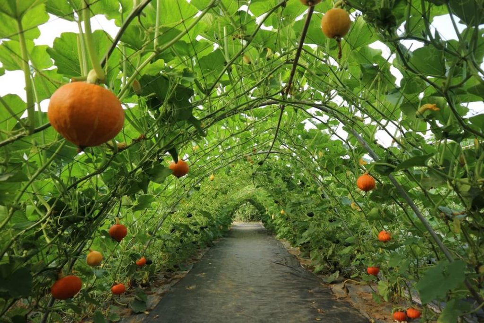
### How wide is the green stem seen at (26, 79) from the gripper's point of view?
1.4 cm wide.

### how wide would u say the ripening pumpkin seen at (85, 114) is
Close to 18.8 cm.

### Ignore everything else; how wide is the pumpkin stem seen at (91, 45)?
That'd be about 1.6 cm.

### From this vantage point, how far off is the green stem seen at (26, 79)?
Roughly 108.0 cm.

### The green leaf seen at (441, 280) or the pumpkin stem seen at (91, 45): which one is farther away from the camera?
The green leaf is more distant.

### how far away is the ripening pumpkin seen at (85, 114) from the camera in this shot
The camera is 87.6 cm from the ripening pumpkin seen at (85, 114).

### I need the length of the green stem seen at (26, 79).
I make the green stem seen at (26, 79) about 34.4 cm.

